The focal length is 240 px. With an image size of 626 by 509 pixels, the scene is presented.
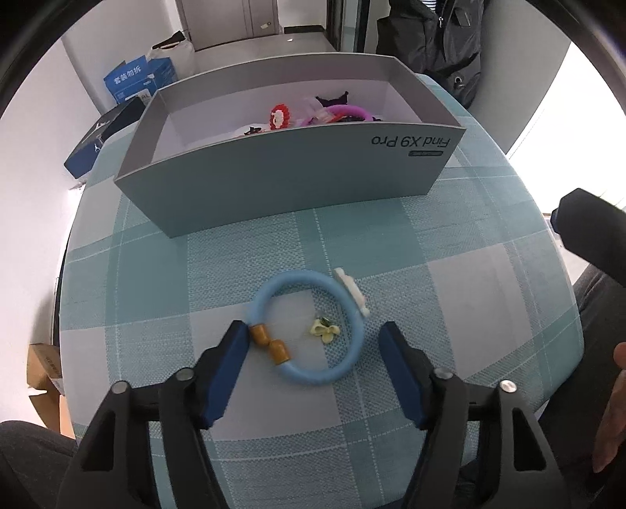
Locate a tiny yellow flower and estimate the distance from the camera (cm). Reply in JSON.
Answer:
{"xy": [324, 331], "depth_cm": 11.7}

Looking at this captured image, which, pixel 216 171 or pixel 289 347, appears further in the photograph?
pixel 289 347

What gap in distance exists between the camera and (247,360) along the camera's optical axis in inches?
4.56

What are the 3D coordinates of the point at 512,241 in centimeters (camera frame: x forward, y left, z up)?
(13.8, -15.4, 2.0)

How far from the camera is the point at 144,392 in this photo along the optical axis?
0.064m

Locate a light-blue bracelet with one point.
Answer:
(354, 341)

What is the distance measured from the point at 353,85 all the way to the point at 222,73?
10.0 centimetres

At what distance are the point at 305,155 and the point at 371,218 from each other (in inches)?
2.45

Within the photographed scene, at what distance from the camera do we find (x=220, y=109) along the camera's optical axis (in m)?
0.148

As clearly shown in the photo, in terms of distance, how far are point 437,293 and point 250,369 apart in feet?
0.370

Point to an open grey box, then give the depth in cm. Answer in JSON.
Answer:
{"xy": [294, 176], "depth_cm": 11.5}

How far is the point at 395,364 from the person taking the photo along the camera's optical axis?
90 mm

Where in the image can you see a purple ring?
(344, 110)

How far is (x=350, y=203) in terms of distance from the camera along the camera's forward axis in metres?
0.148

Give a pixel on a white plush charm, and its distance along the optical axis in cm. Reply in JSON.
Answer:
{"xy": [352, 292], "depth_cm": 12.5}

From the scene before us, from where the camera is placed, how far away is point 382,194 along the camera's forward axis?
0.471 ft

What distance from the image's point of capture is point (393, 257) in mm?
136

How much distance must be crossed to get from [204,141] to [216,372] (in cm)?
17.9

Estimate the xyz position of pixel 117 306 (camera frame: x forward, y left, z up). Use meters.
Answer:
(0.122, 0.132, -0.027)

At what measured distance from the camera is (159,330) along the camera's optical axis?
0.119m

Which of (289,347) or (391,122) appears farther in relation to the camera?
(289,347)
